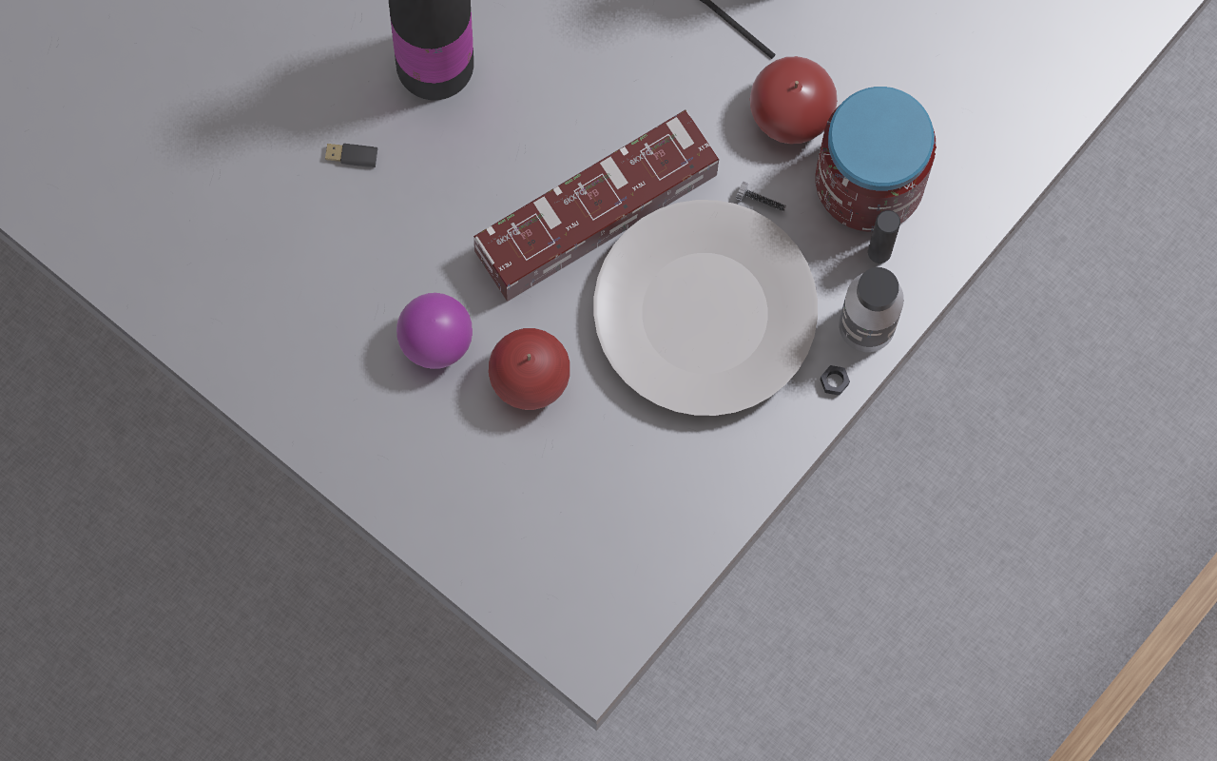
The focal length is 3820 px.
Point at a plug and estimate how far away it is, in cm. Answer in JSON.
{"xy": [352, 154], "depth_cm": 290.3}
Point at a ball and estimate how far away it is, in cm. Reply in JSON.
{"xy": [434, 330], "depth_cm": 281.9}
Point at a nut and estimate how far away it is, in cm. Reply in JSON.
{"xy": [835, 371], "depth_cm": 286.6}
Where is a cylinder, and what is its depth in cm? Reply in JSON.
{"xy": [883, 236], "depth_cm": 282.8}
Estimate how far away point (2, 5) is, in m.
2.94
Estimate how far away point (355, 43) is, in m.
2.93
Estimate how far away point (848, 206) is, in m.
2.85
